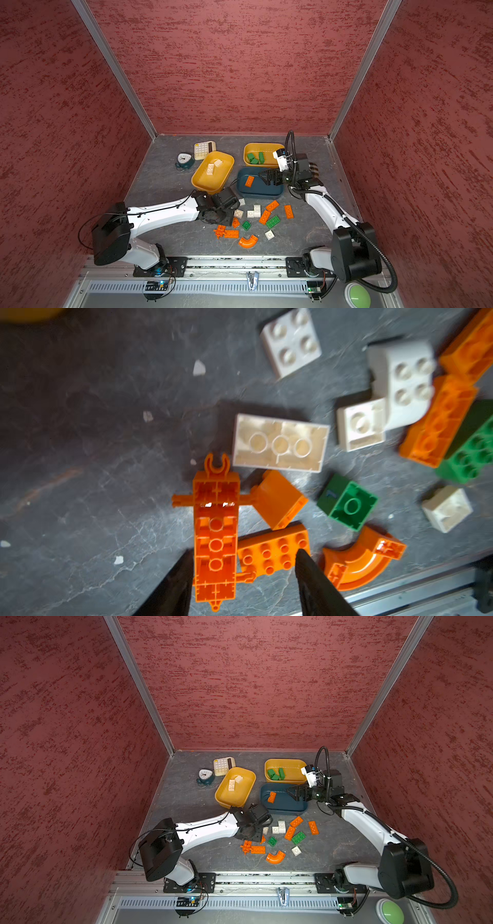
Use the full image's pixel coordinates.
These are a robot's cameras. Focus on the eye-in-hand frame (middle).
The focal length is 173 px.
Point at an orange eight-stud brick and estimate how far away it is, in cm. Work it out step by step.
Position in the image: (272, 555)
Opposite edges: (269, 532), (280, 569)
Span in pixels = √((280 − 269)² + (569 − 532)²) = 39 px
Real span ≈ 3.3 cm
Depth = focal length × real span / span in pixels = 173 × 3.3 / 39 = 14.6 cm
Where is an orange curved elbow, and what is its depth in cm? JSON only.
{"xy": [360, 564], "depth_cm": 16.3}
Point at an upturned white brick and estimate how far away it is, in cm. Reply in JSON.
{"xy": [280, 442], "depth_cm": 11.9}
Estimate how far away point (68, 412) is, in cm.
11.6
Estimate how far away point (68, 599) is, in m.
0.147
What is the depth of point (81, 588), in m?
0.147
